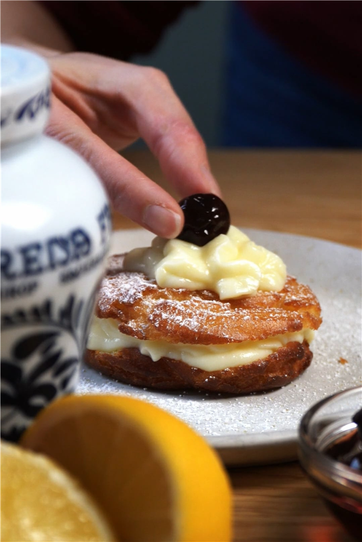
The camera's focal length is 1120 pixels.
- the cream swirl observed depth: 17.5 in
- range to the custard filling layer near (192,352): 16.9 in
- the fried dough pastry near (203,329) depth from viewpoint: 16.6 in
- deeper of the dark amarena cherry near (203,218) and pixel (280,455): the dark amarena cherry near (203,218)
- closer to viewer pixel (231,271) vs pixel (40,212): pixel (40,212)
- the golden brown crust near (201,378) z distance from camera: 16.7 in
